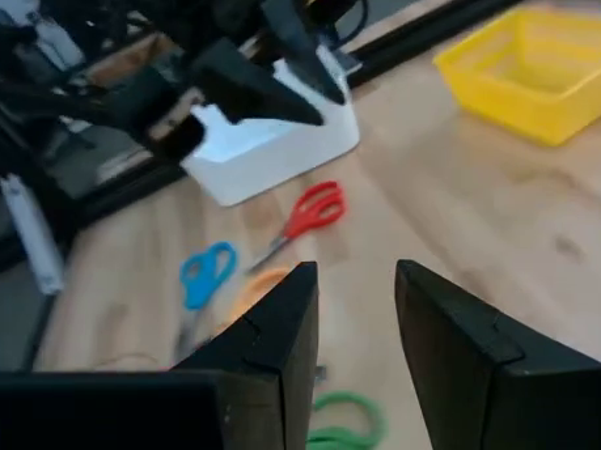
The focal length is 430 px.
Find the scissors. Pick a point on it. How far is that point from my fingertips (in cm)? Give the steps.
Where the fingertips would meet: at (365, 283), depth ~ 10.9 cm
Scissors: at (202, 279), depth ~ 39.7 cm
Forward = object depth - fingertip depth = 39.7 - 10.9 = 28.8 cm
Right of the fingertips ~ -12.4 cm
Down from the fingertips ~ 4.5 cm
Total distance = sqrt(forward**2 + right**2 + down**2) = sqrt(28.8**2 + (-12.4)**2 + 4.5**2) = 31.7 cm
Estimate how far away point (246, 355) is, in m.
0.062
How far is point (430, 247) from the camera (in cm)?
32.9
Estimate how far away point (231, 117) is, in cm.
28.1
